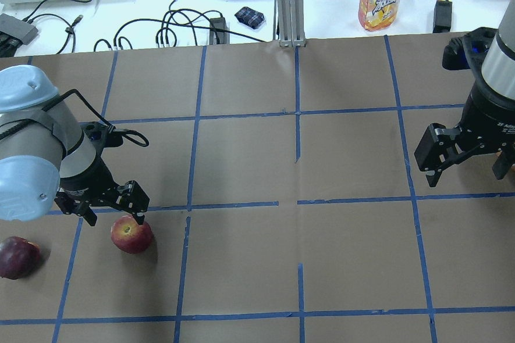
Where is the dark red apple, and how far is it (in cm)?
(15, 257), 79.7 cm
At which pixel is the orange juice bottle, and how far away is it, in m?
(372, 14), 1.148 m
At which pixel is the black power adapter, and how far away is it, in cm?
(441, 14), 115.8 cm
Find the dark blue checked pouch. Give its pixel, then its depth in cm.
(252, 18), 120.8 cm
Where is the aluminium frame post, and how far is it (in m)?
(290, 13), 0.975 m
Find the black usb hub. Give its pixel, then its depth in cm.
(10, 27), 123.5 cm
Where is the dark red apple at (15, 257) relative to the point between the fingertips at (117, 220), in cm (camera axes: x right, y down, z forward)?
-21.6, 7.4, 3.6
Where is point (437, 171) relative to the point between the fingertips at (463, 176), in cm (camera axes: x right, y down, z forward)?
-4.8, -0.4, -3.7
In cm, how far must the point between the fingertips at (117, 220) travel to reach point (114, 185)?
10.8
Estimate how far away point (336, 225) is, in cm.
85.9
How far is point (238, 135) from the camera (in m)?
0.965
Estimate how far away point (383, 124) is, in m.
0.951
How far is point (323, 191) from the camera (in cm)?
89.3
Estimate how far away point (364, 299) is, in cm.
79.2
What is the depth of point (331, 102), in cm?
99.0
